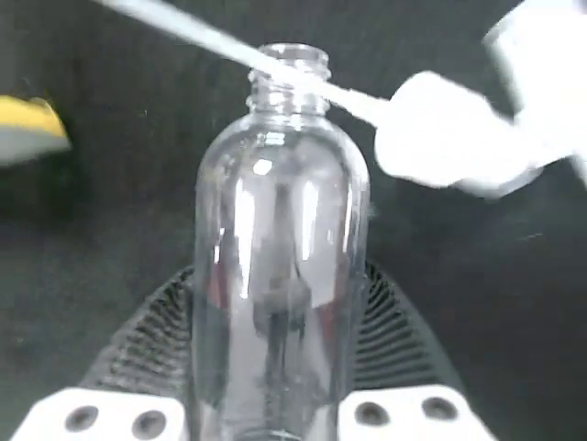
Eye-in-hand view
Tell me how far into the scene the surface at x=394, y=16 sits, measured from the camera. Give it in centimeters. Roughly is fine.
13 cm
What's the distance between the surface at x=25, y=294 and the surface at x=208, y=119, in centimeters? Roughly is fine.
10 cm
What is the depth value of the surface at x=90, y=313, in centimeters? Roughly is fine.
16 cm
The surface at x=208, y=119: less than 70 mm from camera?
no
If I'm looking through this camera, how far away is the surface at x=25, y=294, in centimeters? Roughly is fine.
16 cm
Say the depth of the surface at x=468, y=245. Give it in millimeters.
129 mm
